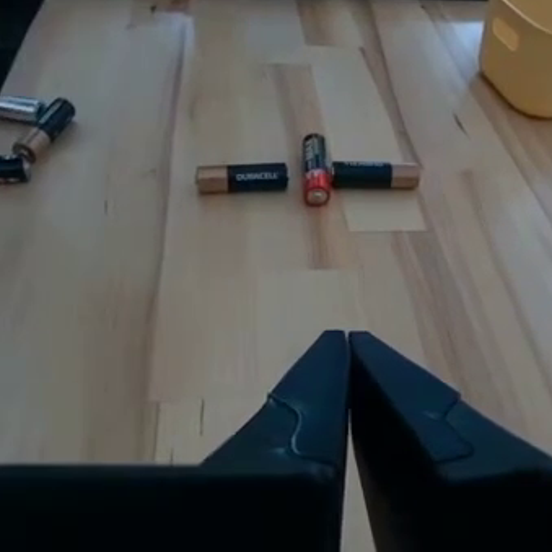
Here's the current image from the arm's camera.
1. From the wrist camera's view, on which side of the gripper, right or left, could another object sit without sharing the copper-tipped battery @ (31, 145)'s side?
Right.
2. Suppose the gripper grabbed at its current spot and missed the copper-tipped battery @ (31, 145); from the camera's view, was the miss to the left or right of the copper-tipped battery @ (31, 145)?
Right.
